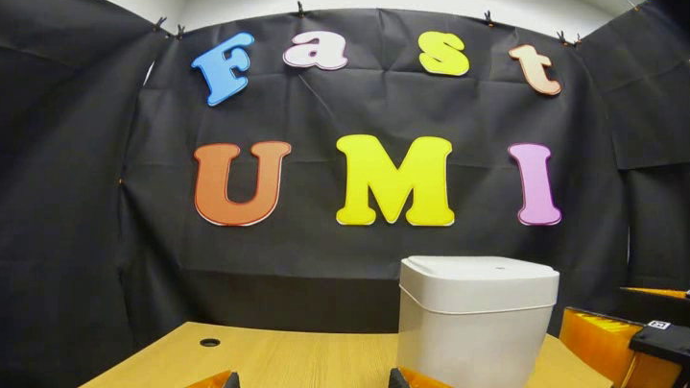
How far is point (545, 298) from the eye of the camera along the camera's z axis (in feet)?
0.938

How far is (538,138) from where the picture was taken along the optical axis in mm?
834

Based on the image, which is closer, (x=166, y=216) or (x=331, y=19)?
(x=166, y=216)

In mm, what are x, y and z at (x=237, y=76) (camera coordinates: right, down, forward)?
(-336, -458, 910)

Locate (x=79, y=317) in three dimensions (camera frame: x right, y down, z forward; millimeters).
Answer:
(-726, 341, 535)

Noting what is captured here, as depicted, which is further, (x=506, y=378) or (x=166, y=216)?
(x=166, y=216)

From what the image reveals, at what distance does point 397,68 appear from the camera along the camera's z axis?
922 millimetres

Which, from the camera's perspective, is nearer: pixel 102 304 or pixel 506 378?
pixel 506 378

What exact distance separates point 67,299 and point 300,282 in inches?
26.32

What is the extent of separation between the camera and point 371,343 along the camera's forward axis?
67.2 cm

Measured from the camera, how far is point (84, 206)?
637mm

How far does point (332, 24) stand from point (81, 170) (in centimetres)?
98.8

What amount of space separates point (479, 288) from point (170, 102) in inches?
40.99

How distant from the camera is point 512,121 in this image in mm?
859

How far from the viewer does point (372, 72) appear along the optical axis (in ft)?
3.013

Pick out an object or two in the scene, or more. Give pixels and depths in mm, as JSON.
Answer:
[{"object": "white garbage bin", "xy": [476, 327], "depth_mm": 283}, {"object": "wooden counter", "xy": [301, 376], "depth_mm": 476}]

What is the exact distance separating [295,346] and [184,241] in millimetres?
455

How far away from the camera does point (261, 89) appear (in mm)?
901
